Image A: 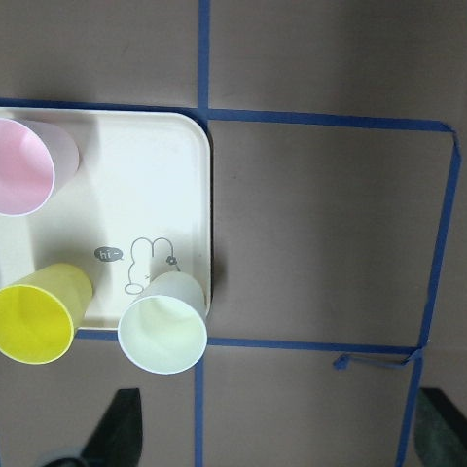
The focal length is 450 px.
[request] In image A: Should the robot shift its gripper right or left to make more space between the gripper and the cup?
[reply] Right
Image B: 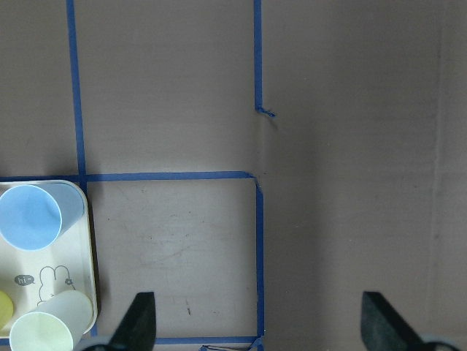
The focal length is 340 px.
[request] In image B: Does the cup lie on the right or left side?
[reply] Left
